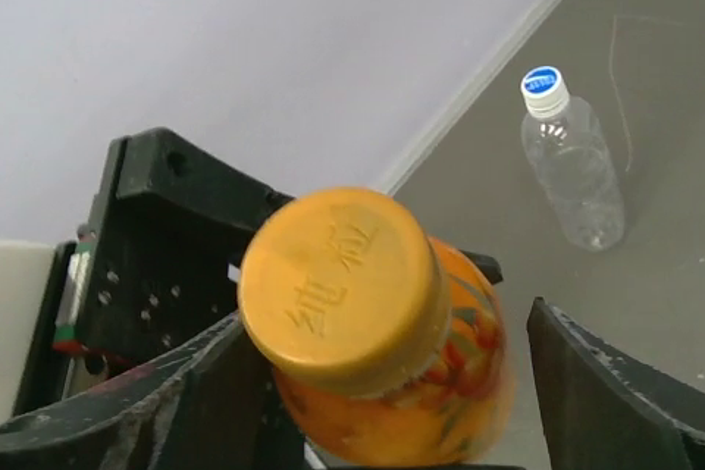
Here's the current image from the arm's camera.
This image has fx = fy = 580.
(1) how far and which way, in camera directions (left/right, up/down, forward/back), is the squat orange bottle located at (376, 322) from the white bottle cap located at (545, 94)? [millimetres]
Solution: 100 millimeters left, 117 millimeters down, 310 millimeters back
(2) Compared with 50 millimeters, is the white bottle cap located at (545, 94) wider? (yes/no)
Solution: no
